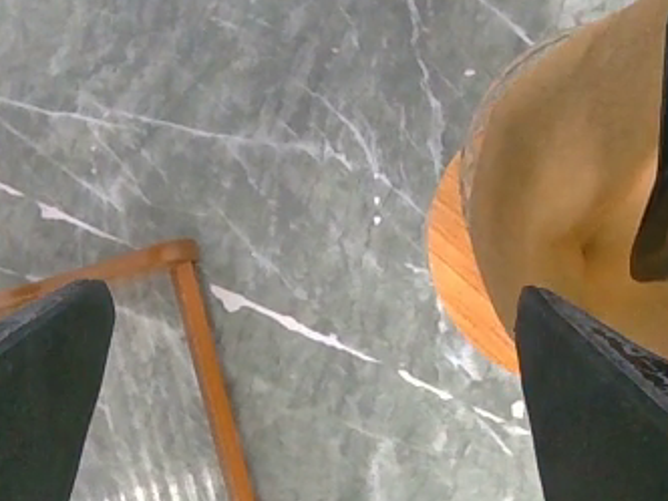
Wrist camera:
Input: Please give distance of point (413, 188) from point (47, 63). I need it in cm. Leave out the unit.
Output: 23.2
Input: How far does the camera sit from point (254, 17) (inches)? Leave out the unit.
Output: 17.5
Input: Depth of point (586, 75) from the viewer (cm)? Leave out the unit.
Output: 19.0
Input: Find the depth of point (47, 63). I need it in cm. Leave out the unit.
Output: 46.6
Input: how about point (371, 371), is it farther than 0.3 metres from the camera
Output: yep
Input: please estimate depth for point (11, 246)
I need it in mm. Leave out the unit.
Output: 464
